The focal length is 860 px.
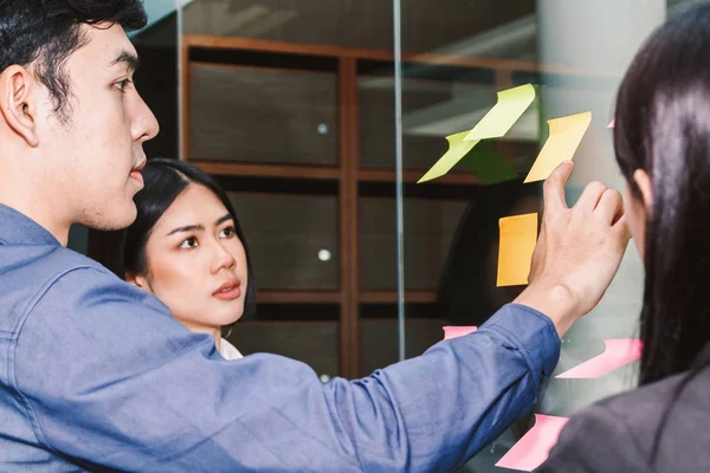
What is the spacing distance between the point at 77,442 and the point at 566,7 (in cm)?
73

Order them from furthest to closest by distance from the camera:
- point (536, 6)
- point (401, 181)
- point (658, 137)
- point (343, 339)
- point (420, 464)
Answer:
point (343, 339)
point (401, 181)
point (536, 6)
point (420, 464)
point (658, 137)

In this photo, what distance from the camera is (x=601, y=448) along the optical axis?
55cm

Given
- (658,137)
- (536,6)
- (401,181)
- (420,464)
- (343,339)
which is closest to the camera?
(658,137)

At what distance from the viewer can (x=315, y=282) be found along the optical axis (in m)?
2.38

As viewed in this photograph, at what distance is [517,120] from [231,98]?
145 cm

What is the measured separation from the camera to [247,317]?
2037mm

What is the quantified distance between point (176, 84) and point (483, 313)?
140cm

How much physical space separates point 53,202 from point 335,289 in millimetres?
1478

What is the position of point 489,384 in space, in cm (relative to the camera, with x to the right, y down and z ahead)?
(12, 13, 77)

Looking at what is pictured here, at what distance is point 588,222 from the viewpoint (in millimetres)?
837

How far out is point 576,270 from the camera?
0.82 metres

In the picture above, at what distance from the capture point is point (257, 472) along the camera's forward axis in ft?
2.47

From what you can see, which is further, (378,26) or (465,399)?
(378,26)

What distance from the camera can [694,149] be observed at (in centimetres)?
55

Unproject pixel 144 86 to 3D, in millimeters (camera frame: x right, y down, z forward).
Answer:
(-542, -387, 2232)

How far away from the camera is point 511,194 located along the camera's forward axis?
1063mm

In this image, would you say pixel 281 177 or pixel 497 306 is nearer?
pixel 497 306

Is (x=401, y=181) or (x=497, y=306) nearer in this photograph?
(x=497, y=306)

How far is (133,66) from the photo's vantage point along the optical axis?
993 millimetres

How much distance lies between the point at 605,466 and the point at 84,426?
1.54ft

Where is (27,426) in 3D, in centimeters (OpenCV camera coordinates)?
(-31, 18, 82)

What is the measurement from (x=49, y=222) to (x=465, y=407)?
1.63ft
